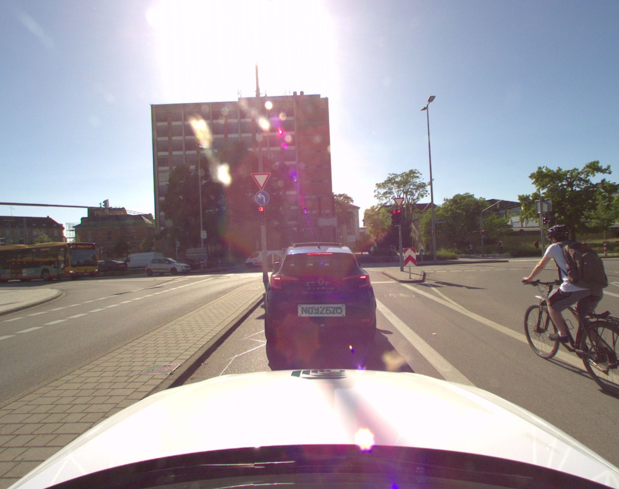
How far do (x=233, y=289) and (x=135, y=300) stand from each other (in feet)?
10.7

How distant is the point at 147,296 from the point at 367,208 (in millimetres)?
69511

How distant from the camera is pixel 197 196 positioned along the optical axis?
1980 inches

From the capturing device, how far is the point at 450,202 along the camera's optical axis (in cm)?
4526

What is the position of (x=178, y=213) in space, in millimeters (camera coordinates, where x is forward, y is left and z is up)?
(50363, 19782, 4678)

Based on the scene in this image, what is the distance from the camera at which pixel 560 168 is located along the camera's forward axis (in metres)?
44.0

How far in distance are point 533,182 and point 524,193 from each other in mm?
1954

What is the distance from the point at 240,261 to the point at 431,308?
4636 cm

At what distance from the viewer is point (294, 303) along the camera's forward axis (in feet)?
16.3

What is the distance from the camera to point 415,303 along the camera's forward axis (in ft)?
28.0

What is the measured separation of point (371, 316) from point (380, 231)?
249 ft

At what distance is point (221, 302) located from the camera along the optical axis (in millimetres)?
8608

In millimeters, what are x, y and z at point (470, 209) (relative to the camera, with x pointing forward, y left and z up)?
(41643, -20508, 4432)

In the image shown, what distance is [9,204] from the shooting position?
66.9 ft

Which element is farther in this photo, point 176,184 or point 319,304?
point 176,184

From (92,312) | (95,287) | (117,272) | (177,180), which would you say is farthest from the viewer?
(177,180)

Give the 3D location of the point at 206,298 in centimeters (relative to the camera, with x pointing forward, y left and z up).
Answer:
(1031, 320, -166)

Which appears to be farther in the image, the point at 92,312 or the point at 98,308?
the point at 98,308

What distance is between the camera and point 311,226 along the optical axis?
79725mm

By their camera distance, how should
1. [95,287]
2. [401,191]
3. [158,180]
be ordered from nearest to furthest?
[95,287]
[401,191]
[158,180]

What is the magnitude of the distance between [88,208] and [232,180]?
1068 inches

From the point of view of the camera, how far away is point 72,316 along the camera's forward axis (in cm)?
860

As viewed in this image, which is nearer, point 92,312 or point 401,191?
point 92,312
